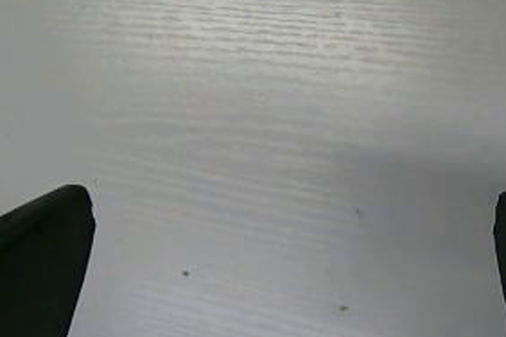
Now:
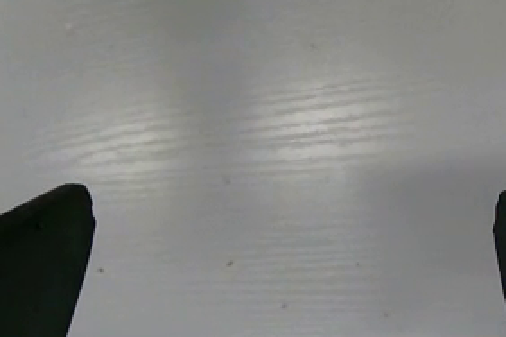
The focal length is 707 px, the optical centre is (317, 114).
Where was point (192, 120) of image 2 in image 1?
[334, 133]
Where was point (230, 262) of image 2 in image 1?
[343, 310]
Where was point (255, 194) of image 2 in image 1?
[393, 241]
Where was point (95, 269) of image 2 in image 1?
[178, 273]
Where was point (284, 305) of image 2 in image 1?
out of view
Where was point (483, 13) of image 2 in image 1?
out of view
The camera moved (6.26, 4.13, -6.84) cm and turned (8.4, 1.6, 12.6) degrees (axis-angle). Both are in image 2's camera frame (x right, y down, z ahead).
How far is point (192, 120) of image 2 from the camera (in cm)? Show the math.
Same point in image 1: (334, 133)
Lens distortion: small
With the camera's turn undone = (334, 133) rotated by (-8.4, -1.6, -12.6) degrees = (330, 235)
Disparity in x = 330 - 192 = 138 px
Pixels from centre = 330 - 317 = 13 px
Depth = (focal length · move right - pixels from centre · move ahead) / disparity = (707 · 6.26 - 13 · (-6.84)) / 138 = (4425.82 - (-88.92)) / 138 = 4514.74 / 138 = 32.7 cm
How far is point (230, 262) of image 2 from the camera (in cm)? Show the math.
Same point in image 1: (343, 310)
Lens distortion: small
With the camera's turn undone = (343, 310) rotated by (-8.4, -1.6, -12.6) degrees = (380, 417)
Disparity in y = 417 - 262 = 155 px
Pixels from centre = 417 - 114 = 303 px
Depth = (focal length · move down - pixels from centre · move ahead) / disparity = (707 · 4.13 - 303 · (-6.84)) / 155 = (2919.91 - (-2072.52)) / 155 = 4992.43 / 155 = 32.2 cm
